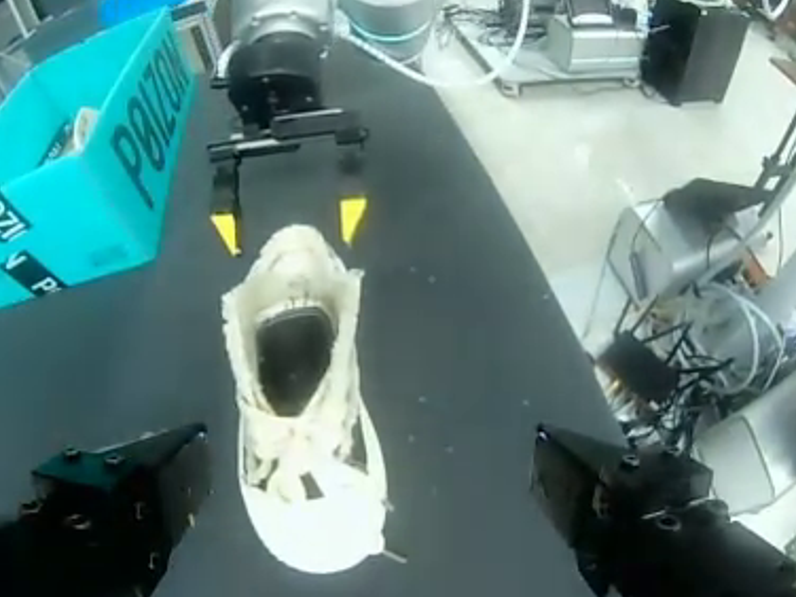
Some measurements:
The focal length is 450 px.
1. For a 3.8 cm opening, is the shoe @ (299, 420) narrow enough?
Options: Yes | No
No
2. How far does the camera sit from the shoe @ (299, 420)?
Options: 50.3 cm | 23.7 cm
23.7 cm
